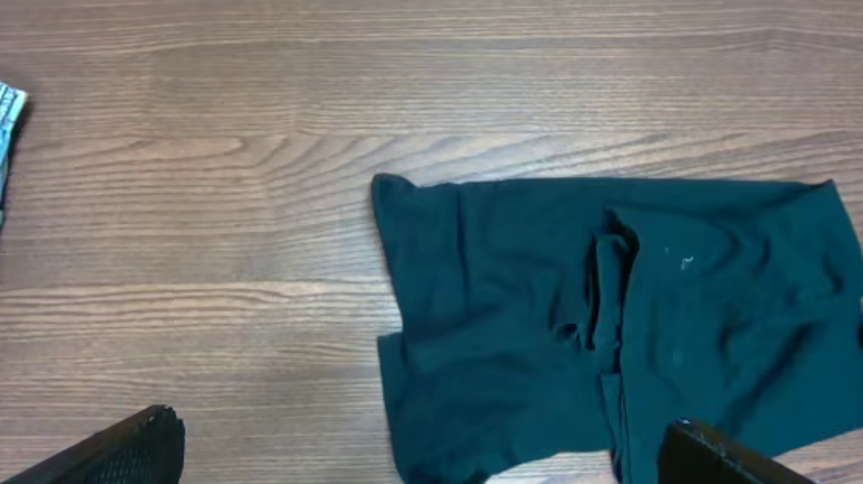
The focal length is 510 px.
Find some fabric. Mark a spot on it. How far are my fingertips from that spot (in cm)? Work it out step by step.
Where the fingertips would meet: pixel (420, 435), depth ≈ 9.5 cm
Fabric: pixel (622, 304), depth ≈ 41.8 cm
Forward = object depth − fingertip depth = 41.8 − 9.5 = 32.3 cm
Right of the fingertips ≈ 16.4 cm
Down from the fingertips ≈ 0.6 cm
Total distance = √(forward² + right² + down²) = √(32.3² + 16.4² + 0.6²) = 36.2 cm
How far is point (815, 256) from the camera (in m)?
0.430
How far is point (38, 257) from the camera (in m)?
0.401
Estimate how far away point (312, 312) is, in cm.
40.5
